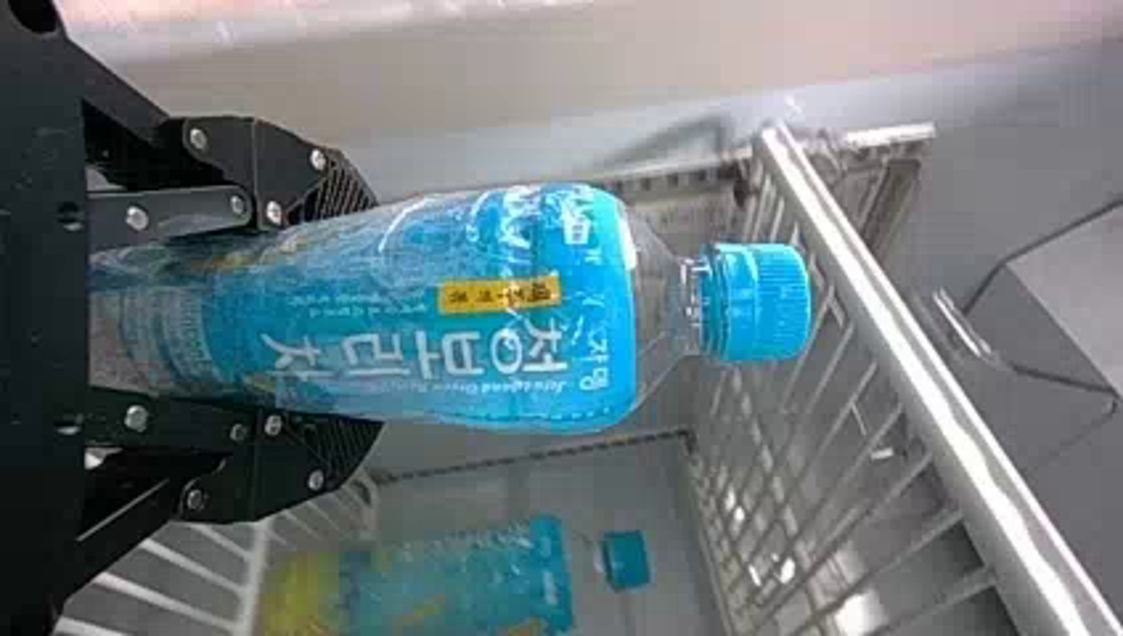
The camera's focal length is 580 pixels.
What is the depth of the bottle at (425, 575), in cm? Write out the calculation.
Real size ≈ 20.3 cm
Opposite edges: (266, 575), (650, 575)
Size in pixels = 650 - 266 = 384 px
Depth = focal length · real size / size in pixels = 580 · 20.3 / 384 = 30.7 cm
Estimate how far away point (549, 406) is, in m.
0.104
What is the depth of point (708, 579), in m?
0.461
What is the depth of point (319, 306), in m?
0.113
